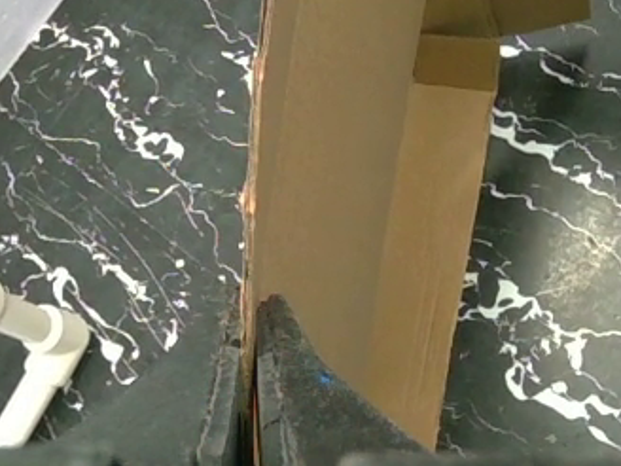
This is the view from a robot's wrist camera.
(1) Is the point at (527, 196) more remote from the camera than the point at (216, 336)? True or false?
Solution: true
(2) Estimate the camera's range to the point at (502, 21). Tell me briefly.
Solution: 20.1 in.
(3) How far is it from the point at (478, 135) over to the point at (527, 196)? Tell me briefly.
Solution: 2.0 in
